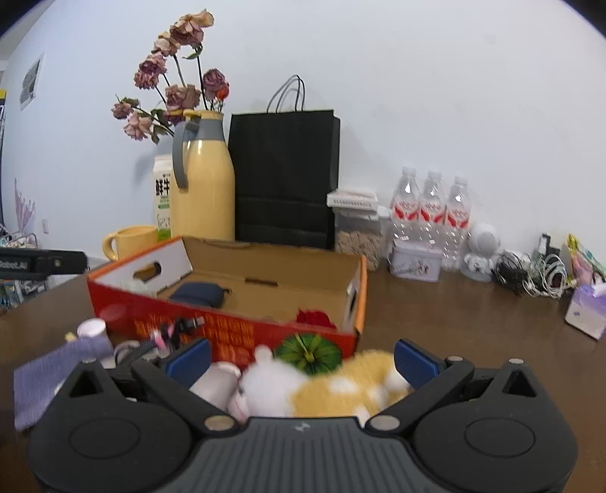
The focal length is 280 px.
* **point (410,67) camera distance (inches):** 20.1
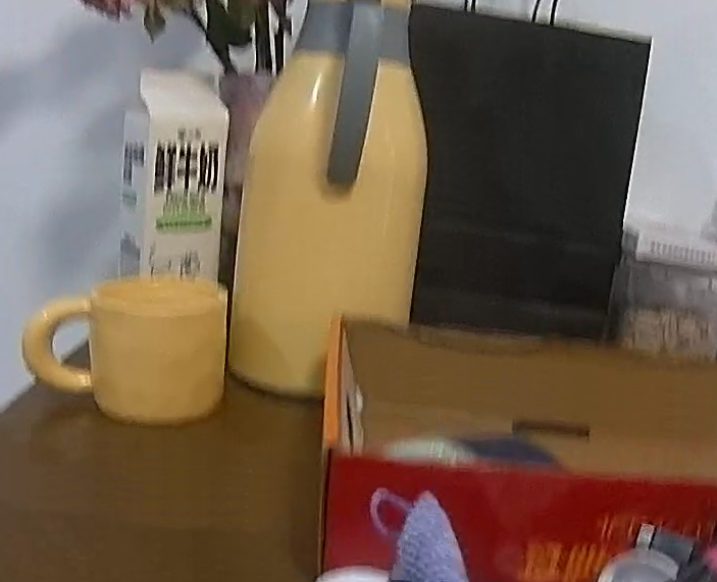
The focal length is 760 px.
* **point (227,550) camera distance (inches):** 13.6
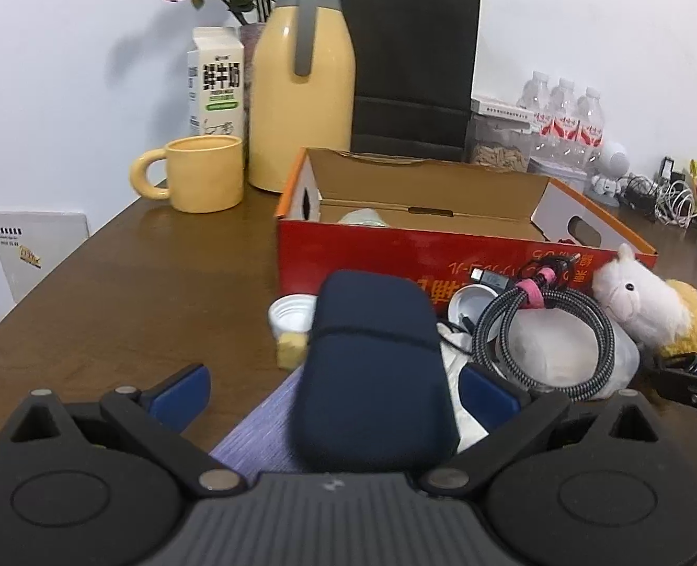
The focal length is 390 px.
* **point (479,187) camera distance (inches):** 18.4
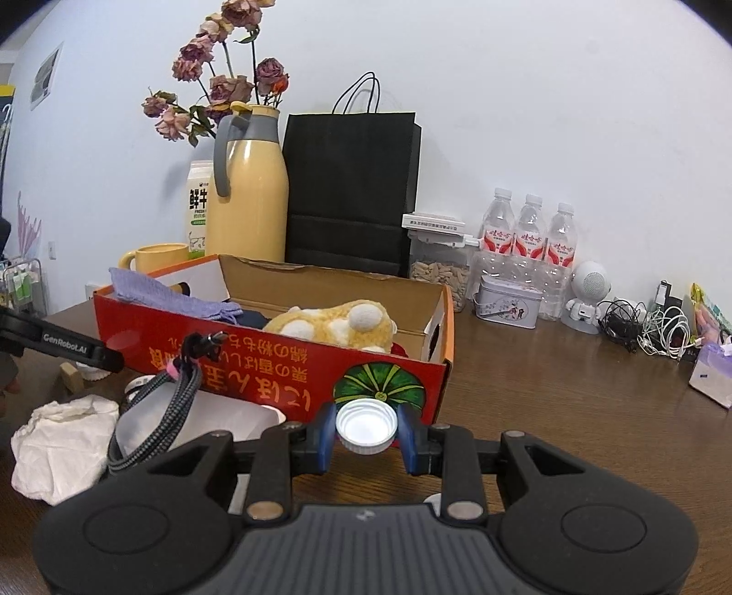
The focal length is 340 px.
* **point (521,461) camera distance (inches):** 2.9
